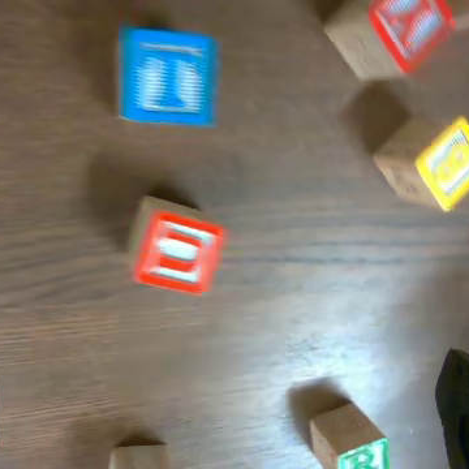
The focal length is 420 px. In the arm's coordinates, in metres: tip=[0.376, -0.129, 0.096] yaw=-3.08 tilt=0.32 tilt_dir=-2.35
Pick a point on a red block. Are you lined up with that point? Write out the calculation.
Red block: pixel (175, 252)
Spot straight below the gripper: (153, 275)
Offset right in the picture ≈ 0.009 m
Offset up in the picture ≈ 0.008 m
Picture right, in the arm's axes = (cos(yaw), sin(yaw)) = (cos(-3.08), sin(-3.08)) = (-0.998, -0.062)
Picture up, in the arm's axes = (-sin(yaw), cos(yaw)) = (0.062, -0.998)
Move = offset right * picture right + offset up * picture up = 0.009 * (-0.998, -0.062) + 0.008 * (0.062, -0.998) = (-0.008, -0.009) m
Target = tip + move = (0.376, -0.129) + (-0.008, -0.009) = (0.368, -0.138) m
Length of the move = sqrt((-0.008)^2 + (-0.009)^2) = 0.012 m
Lined up (within 0.02 m)? 0.012 < 0.02, so yes
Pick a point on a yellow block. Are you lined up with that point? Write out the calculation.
Yellow block: pixel (433, 164)
Spot straight below the gripper: (153, 275)
Offset right in the picture ≈ 0.124 m
Offset up in the picture ≈ 0.041 m
Picture right, in the arm's axes = (cos(yaw), sin(yaw)) = (cos(-3.08), sin(-3.08)) = (-0.998, -0.062)
Picture up, in the arm's axes = (-sin(yaw), cos(yaw)) = (0.062, -0.998)
Move = offset right * picture right + offset up * picture up = 0.124 * (-0.998, -0.062) + 0.041 * (0.062, -0.998) = (-0.121, -0.049) m
Target = tip + move = (0.376, -0.129) + (-0.121, -0.049) = (0.255, -0.178) m
Length of the move = sqrt((-0.121)^2 + (-0.049)^2) = 0.131 m
Lined up (within 0.02 m)? 0.131 >= 0.02, so no
